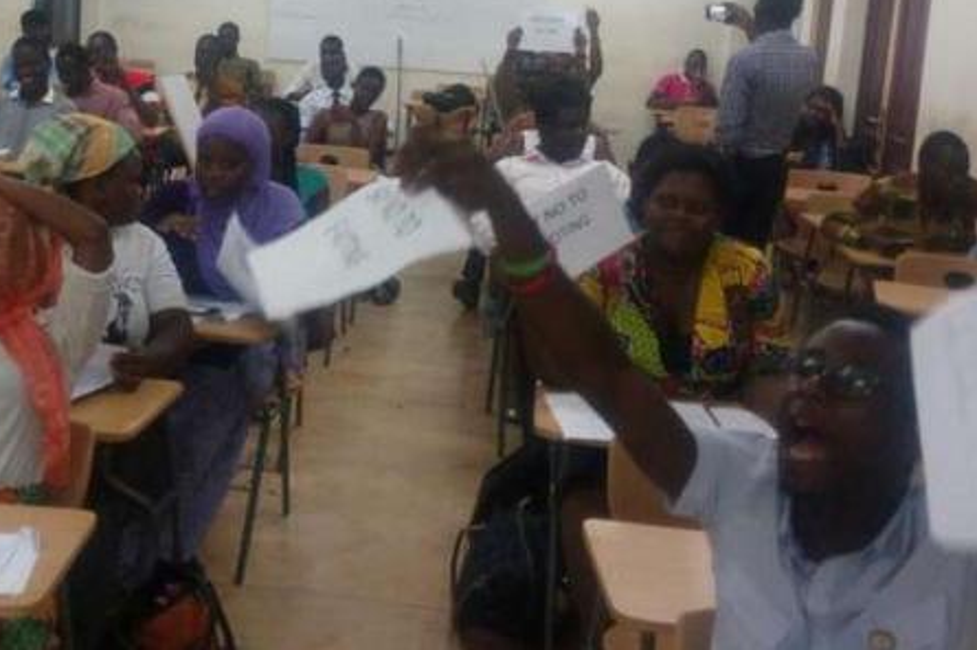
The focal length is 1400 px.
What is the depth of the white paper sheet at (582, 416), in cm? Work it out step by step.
Edges: (549, 392), (599, 445)
Actual size ≈ 14.2 cm
Apparent size = √((599 - 549)² + (445 - 392)²) = 73 px
Depth = focal length × actual size / apparent size = 1400 × 14.2 / 73 = 272.3 cm
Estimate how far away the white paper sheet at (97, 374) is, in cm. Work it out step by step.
Edges: (112, 344), (79, 399)
Actual size ≈ 13.2 cm
Apparent size = √((112 - 79)² + (399 - 344)²) = 64 px
Depth = focal length × actual size / apparent size = 1400 × 13.2 / 64 = 288.8 cm
